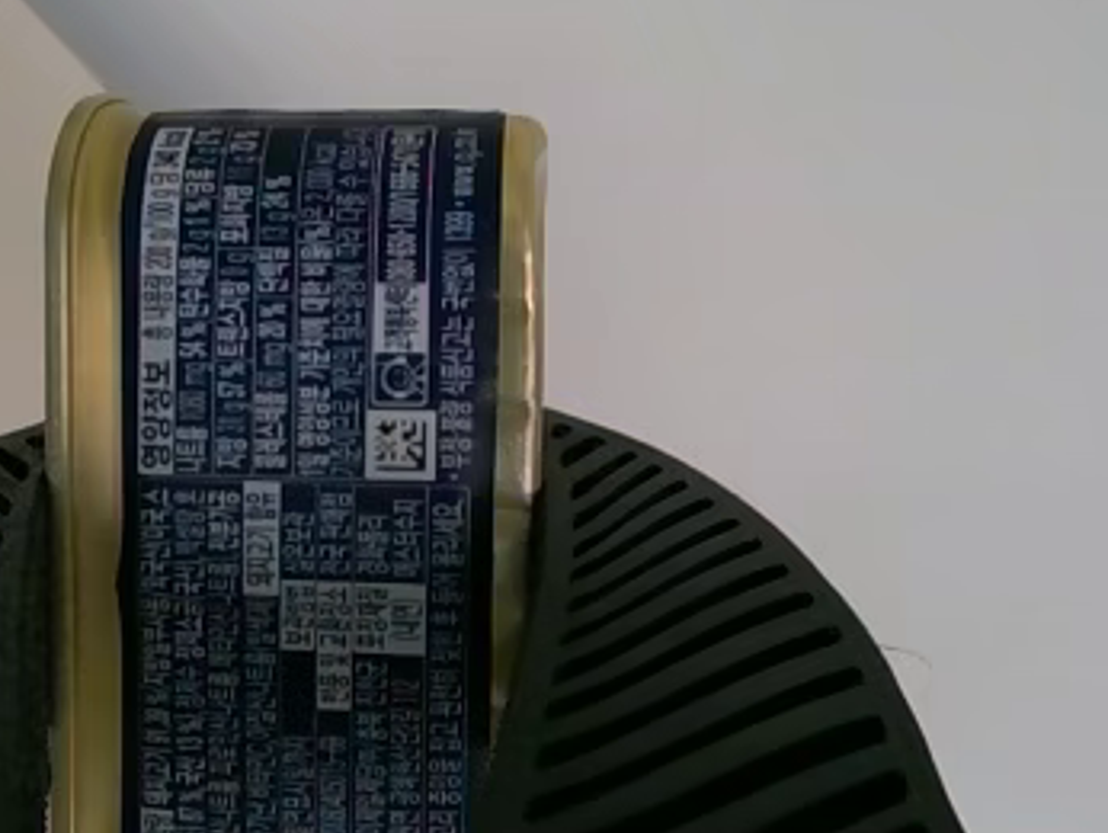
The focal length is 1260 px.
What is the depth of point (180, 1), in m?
0.625
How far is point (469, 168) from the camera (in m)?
0.113
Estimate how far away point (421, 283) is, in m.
0.114
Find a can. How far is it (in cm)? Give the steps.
Pixel: (299, 296)
Edge pixels: (53, 527), (527, 537)
Span in pixels = sqrt((527 - 53)^2 + (537 - 527)^2) = 474 px
True span: about 4.4 cm
Depth = focal length * true span / span in pixels = 1260 * 4.4 / 474 = 11.7 cm
